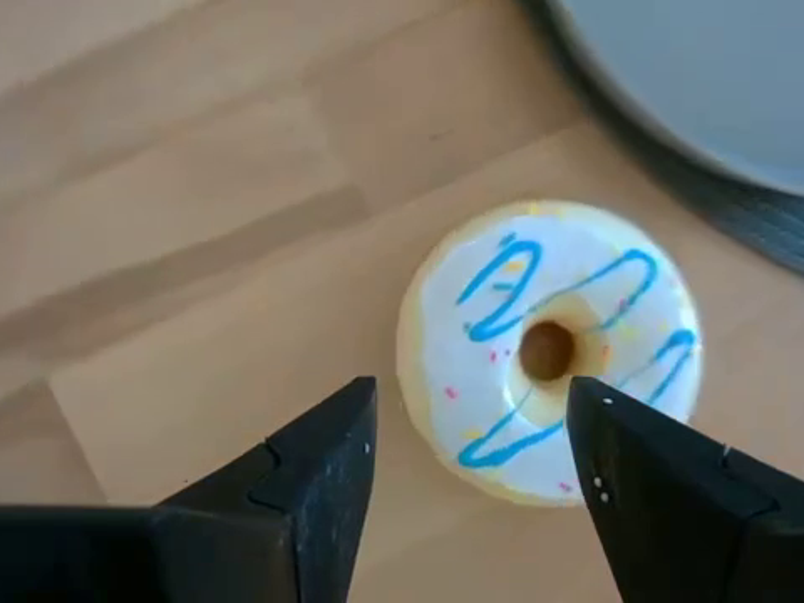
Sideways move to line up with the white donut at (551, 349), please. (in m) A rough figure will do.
0.03 m to the right.

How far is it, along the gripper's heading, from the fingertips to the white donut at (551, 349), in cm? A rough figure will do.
Around 5 cm.

